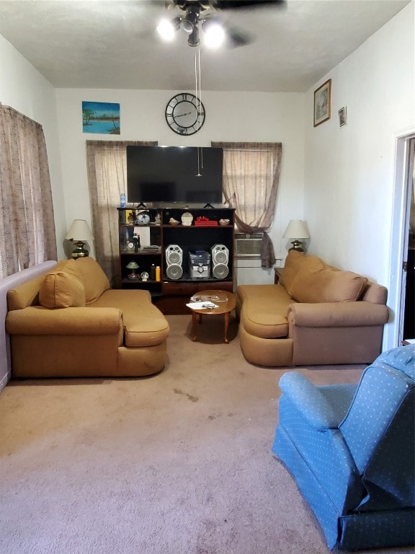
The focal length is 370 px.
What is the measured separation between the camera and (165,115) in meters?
4.87

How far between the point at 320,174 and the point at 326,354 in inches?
96.1

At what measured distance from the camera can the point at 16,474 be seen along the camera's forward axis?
193cm

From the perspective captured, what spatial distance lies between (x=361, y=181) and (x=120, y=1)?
8.31 ft

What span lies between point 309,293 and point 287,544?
233 centimetres

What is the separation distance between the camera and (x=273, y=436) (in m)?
2.24

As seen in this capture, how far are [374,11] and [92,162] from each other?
137 inches

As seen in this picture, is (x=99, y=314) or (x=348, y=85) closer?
(x=99, y=314)

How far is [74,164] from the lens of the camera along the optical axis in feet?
16.0

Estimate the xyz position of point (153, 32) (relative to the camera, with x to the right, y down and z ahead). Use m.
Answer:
(-0.46, -2.08, 3.13)

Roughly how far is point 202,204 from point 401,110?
2681 millimetres

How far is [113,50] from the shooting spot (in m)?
3.53

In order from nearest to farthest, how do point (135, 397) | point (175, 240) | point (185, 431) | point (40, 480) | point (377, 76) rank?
point (40, 480) → point (185, 431) → point (135, 397) → point (377, 76) → point (175, 240)

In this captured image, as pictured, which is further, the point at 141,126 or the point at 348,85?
the point at 141,126

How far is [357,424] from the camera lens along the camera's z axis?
4.31 feet

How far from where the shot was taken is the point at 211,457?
2061mm

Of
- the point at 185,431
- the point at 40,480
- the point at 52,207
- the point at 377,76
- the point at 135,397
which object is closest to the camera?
the point at 40,480

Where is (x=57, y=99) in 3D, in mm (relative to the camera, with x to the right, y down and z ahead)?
(-1934, -2277, 4734)

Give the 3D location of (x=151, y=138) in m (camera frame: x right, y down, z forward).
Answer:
(-0.75, -1.84, 4.91)

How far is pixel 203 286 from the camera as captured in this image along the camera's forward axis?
4715 mm

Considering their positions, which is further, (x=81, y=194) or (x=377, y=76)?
(x=81, y=194)

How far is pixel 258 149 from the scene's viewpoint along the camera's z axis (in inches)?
197

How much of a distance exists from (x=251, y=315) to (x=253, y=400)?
872 mm
